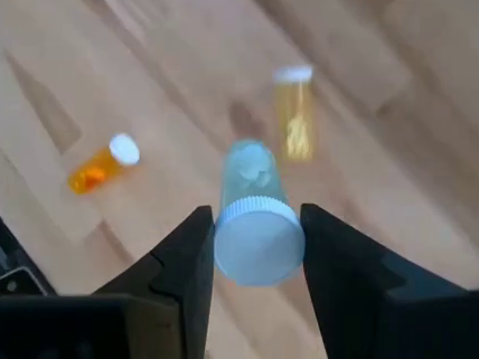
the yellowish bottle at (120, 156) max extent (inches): 2.7
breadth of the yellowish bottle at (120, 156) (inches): 0.9
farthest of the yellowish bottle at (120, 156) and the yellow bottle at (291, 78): yellowish bottle
